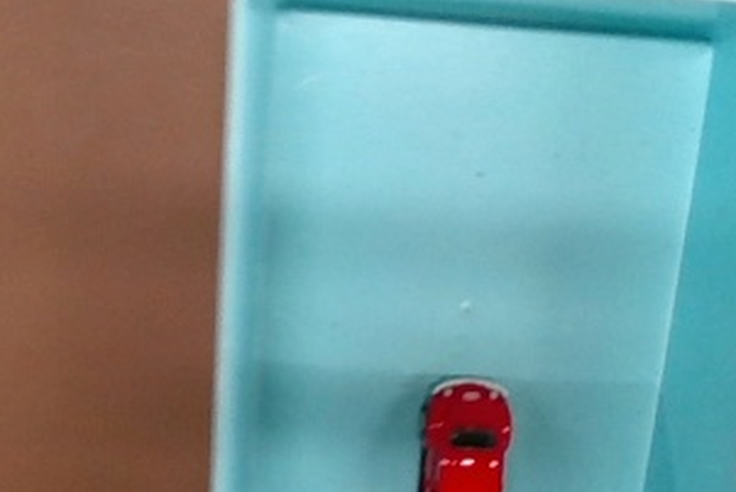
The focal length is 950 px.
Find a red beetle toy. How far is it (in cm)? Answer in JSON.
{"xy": [458, 478], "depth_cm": 46.5}
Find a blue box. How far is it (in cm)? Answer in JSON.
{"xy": [524, 182], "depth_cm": 48.3}
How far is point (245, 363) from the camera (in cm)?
45.7
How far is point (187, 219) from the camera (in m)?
0.485
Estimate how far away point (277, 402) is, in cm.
51.0
